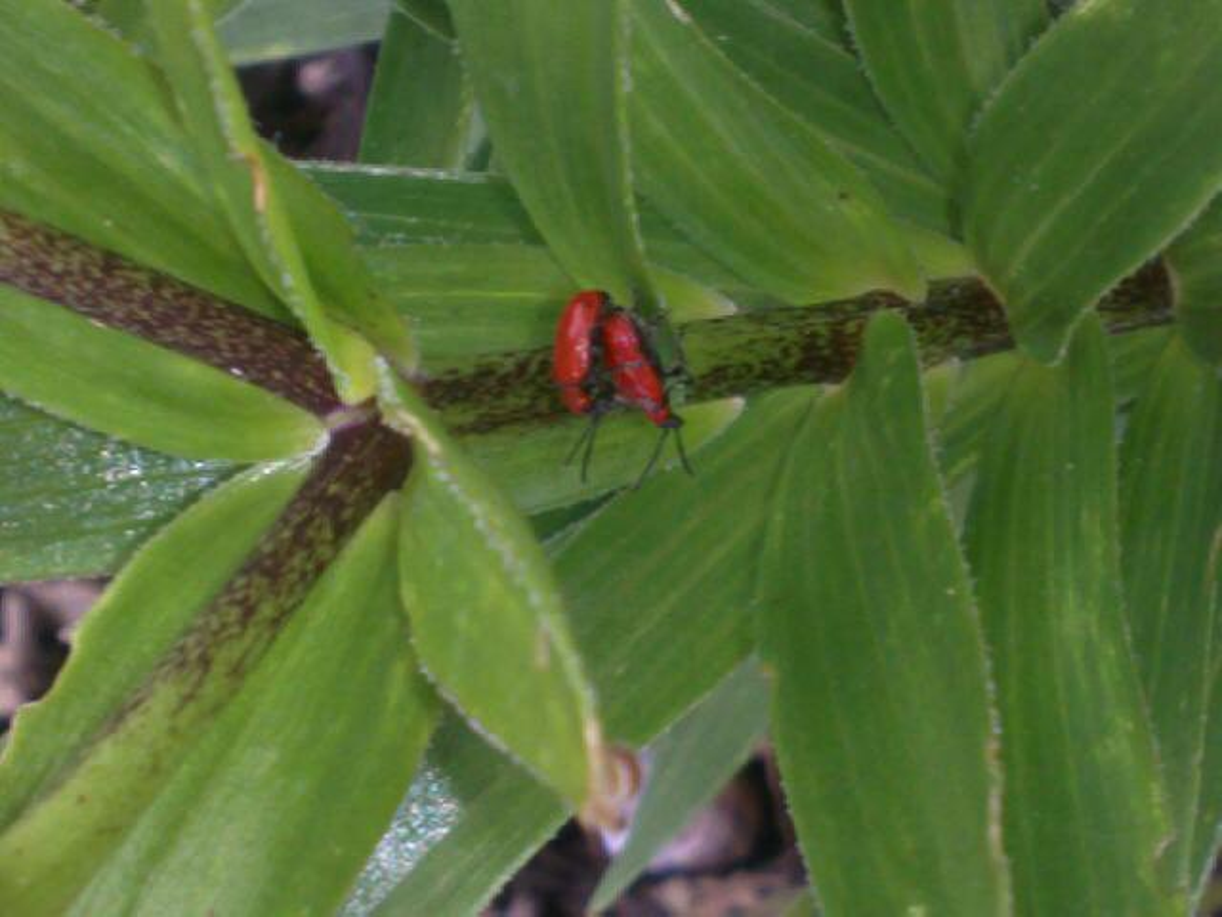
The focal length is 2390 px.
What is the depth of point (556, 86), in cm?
14.7
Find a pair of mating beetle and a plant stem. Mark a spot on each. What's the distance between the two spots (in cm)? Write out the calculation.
Pair of mating beetle: pixel (610, 371), depth ≈ 15.1 cm
Plant stem: pixel (785, 348), depth ≈ 16.4 cm
Offset in the image plane ≈ 1.2 cm
Depth offset = 16.4 - 15.1 = 1.3 cm
Straight-line distance = sqrt(offset in the image plane^2 + depth offset^2) = sqrt(1.2^2 + 1.3^2) = 1.8 cm
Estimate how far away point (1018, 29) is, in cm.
18.0
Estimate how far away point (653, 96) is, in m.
0.16
